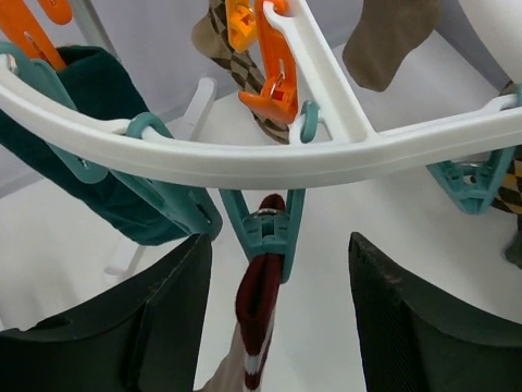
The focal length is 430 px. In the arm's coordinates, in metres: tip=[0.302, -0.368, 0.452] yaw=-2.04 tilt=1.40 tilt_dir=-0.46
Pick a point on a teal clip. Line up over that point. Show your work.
Teal clip: pixel (264, 233)
Going straight down, the gripper lands at: (275, 243)
Error right in the picture ≈ -0.003 m
Error up in the picture ≈ 0.002 m
Picture right, in the arm's axes = (cos(yaw), sin(yaw)) = (cos(-2.04), sin(-2.04)) = (-0.452, -0.892)
Picture up, in the arm's axes = (-sin(yaw), cos(yaw)) = (0.892, -0.452)
Move = error right · picture right + error up · picture up = -0.003 · (-0.452, -0.892) + 0.002 · (0.892, -0.452) = (0.003, 0.002) m
Goal = tip + move = (0.302, -0.368) + (0.003, 0.002) = (0.305, -0.366) m
Length of the move = √(0.003² + 0.002²) = 0.004 m
Lined up before the move (within 0.02 m)? 0.004 < 0.02, so yes
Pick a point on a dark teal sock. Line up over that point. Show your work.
Dark teal sock: pixel (107, 82)
Going straight down, the gripper lands at: (275, 243)
Error right in the picture ≈ -0.092 m
Error up in the picture ≈ 0.104 m
Picture right, in the arm's axes = (cos(yaw), sin(yaw)) = (cos(-2.04), sin(-2.04)) = (-0.452, -0.892)
Picture up, in the arm's axes = (-sin(yaw), cos(yaw)) = (0.892, -0.452)
Move = error right · picture right + error up · picture up = -0.092 · (-0.452, -0.892) + 0.104 · (0.892, -0.452) = (0.134, 0.035) m
Goal = tip + move = (0.302, -0.368) + (0.134, 0.035) = (0.436, -0.333) m
Length of the move = √(0.134² + 0.035²) = 0.138 m
Lined up before the move (within 0.02 m)? 0.138 ≥ 0.02, so no
